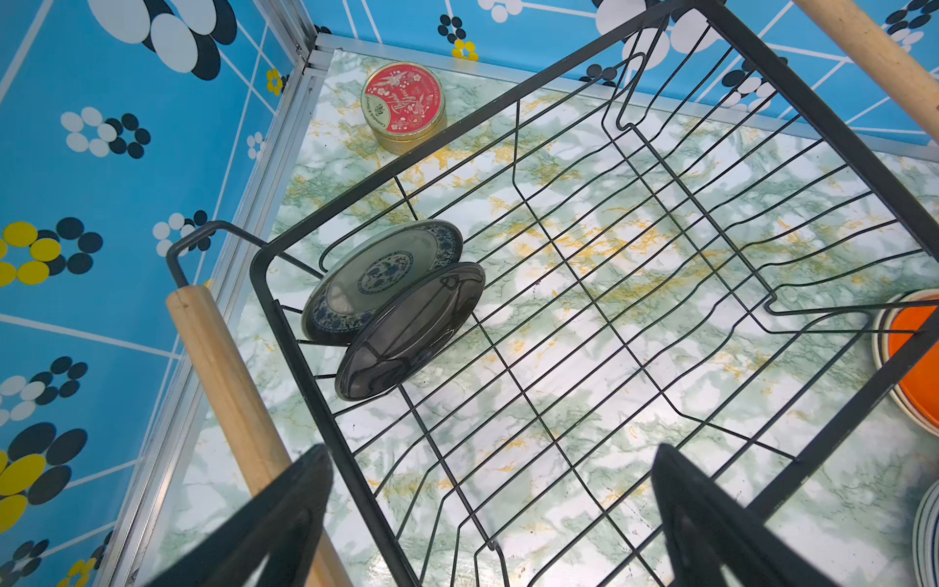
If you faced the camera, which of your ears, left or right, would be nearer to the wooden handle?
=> Right.
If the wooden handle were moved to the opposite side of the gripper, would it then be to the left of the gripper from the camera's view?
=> No.
